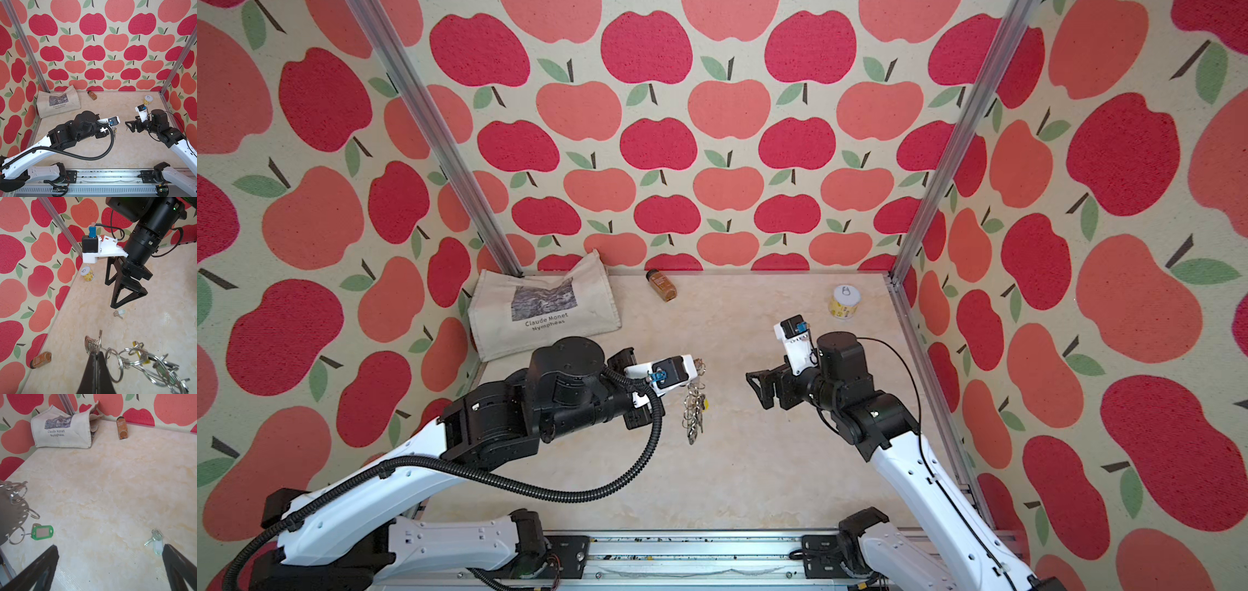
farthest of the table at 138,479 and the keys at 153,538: table
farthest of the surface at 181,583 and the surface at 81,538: surface at 81,538
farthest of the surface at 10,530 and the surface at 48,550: surface at 10,530
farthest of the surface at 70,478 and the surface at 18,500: surface at 70,478
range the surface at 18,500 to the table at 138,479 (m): 0.33
